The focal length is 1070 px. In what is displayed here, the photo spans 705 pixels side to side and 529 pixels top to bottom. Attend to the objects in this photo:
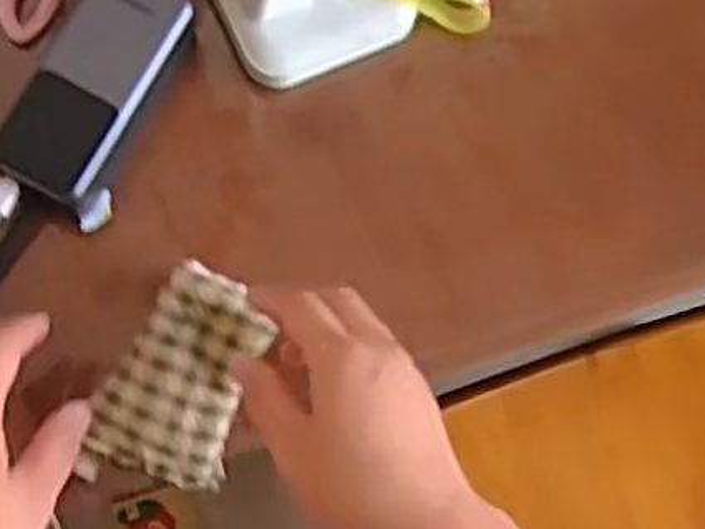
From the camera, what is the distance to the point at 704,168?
66.0 cm

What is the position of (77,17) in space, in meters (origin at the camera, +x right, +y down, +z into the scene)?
(-0.145, -0.130, 0.558)

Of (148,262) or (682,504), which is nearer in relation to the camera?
(148,262)

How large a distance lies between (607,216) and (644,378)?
0.34m

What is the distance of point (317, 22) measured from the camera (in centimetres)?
59.7

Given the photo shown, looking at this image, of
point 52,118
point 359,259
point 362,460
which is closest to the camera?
point 362,460

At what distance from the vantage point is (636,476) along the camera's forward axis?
922mm

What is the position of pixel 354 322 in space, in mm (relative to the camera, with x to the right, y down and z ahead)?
(1, 26, 468)

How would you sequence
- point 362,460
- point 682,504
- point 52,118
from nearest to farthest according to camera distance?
point 362,460 < point 52,118 < point 682,504

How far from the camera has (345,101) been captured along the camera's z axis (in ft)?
2.02

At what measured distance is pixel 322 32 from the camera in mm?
600

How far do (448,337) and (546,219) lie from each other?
9.0 centimetres

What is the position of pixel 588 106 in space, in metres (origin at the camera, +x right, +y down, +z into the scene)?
(0.140, -0.094, 0.648)

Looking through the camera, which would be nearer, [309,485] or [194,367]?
[309,485]

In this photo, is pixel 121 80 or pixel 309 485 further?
pixel 121 80

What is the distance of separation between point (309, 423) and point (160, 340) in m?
0.15

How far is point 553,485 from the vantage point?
0.91 metres

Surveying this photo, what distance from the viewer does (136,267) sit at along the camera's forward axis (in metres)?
0.58

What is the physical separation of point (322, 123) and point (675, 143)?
0.22 metres

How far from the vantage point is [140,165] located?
593 mm

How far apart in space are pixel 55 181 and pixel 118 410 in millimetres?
123

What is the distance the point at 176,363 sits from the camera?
1.812 feet

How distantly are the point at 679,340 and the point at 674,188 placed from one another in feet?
1.11
